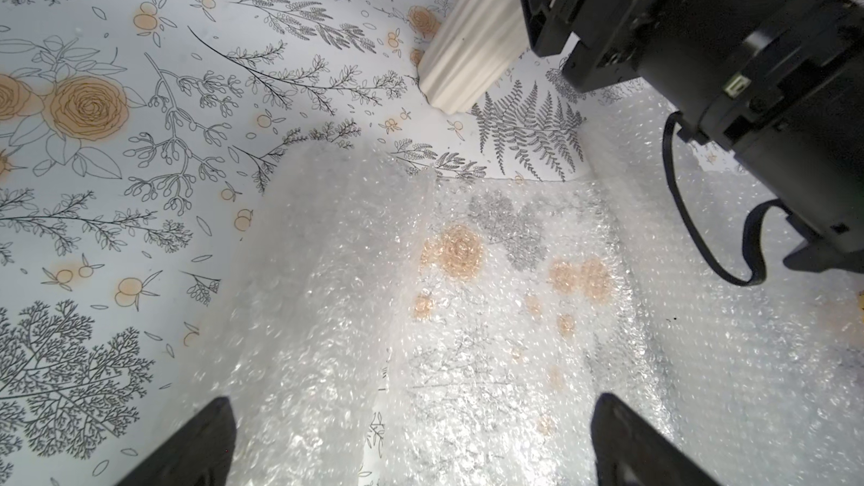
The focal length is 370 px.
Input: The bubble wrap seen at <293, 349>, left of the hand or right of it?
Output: left
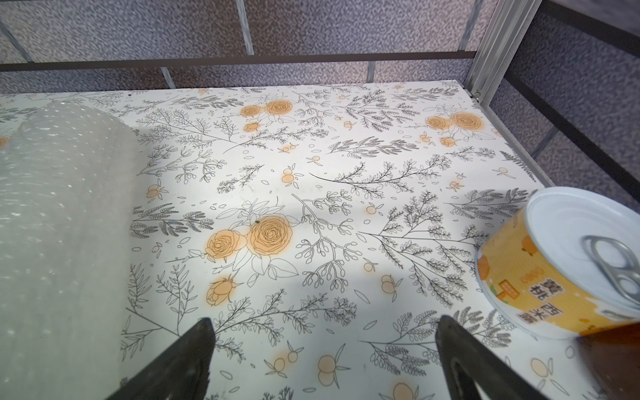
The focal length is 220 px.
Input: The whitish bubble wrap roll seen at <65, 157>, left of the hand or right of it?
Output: left
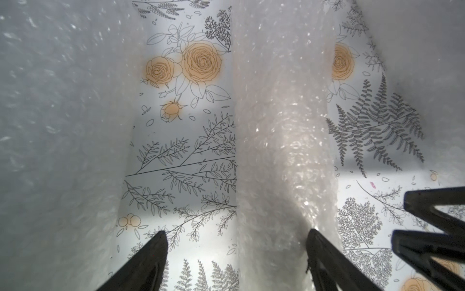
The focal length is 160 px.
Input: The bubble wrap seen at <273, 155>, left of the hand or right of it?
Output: right
